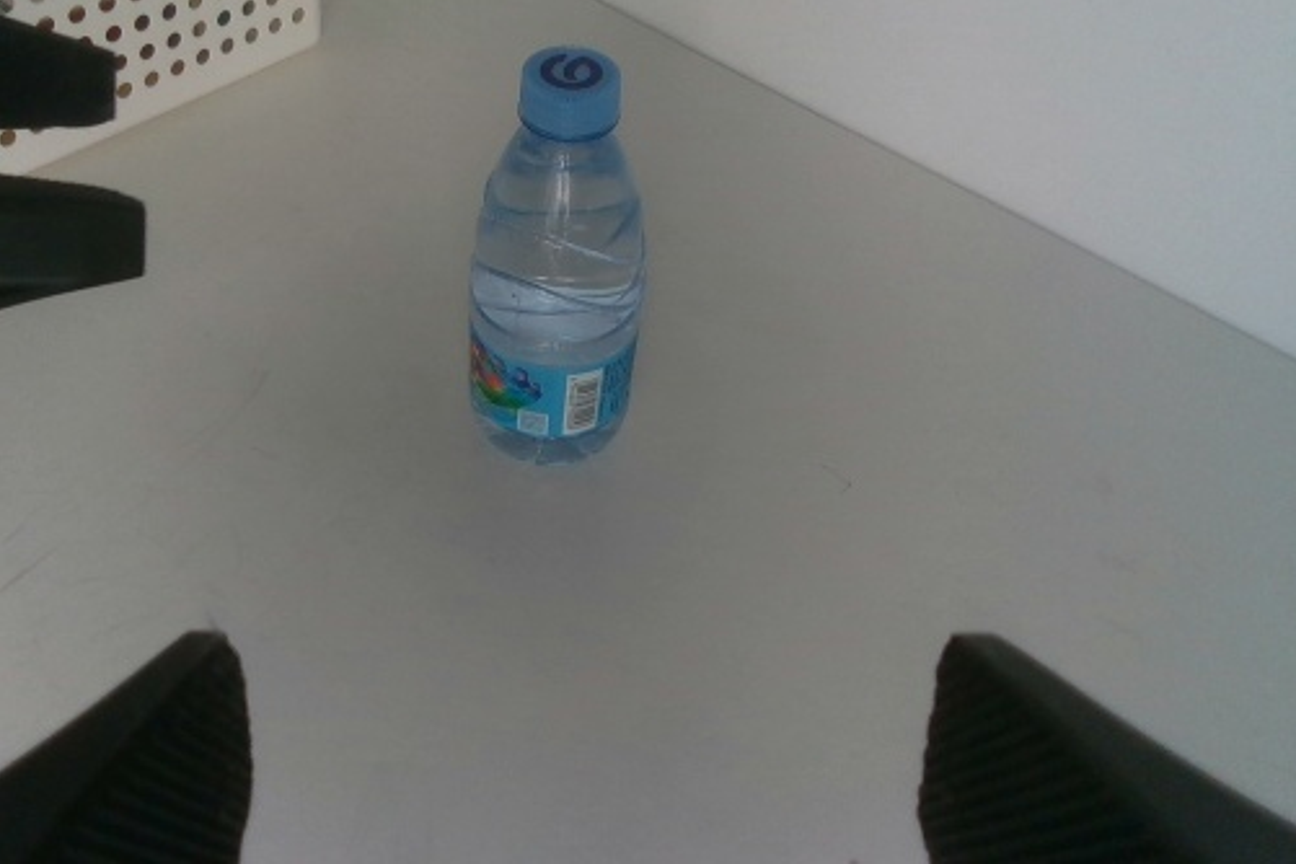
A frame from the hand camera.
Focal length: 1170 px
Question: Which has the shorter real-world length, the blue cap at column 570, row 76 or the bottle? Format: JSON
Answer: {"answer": "blue cap"}

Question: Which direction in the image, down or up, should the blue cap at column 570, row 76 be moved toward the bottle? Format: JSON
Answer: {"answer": "down"}

